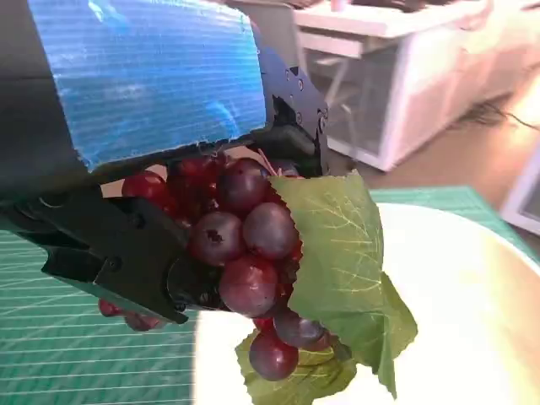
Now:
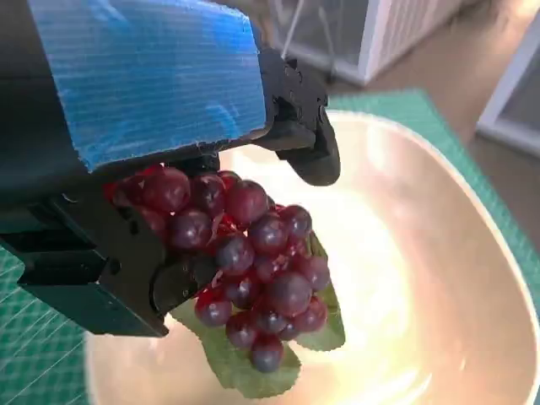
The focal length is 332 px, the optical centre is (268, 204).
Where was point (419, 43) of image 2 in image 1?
[435, 138]
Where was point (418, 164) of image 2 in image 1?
[495, 259]
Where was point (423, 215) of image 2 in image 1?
[502, 310]
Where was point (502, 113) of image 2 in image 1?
[527, 207]
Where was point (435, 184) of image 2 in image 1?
[515, 279]
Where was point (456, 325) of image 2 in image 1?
out of view
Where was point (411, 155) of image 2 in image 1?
[486, 249]
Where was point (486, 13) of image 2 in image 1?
[494, 116]
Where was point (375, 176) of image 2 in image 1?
[446, 267]
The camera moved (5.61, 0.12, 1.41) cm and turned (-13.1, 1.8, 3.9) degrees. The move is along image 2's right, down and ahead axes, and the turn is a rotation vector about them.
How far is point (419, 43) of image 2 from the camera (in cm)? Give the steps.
Match in image 1: (435, 138)
Lens distortion: small
Without the rotation = (435, 138) rotated by (13.1, -1.8, -3.9) degrees = (427, 44)
Shift in x = 427 - 419 = 8 px, too small to triangulate
Estimated depth ≈ 222.5 cm
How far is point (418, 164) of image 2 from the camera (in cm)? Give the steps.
Match in image 1: (495, 259)
Lens distortion: small
Without the rotation = (495, 259) rotated by (13.1, -1.8, -3.9) degrees = (479, 167)
Shift in x = 479 - 418 = 61 px
Pixels from centre = 479 - 268 = 211 px
Depth = (focal length × move right - pixels from centre × move ahead) / shift = (332 × 5.61 - 211 × 1.41) / 61 = (1862.52 - 297.51) / 61 = 1565.01 / 61 = 25.7 cm
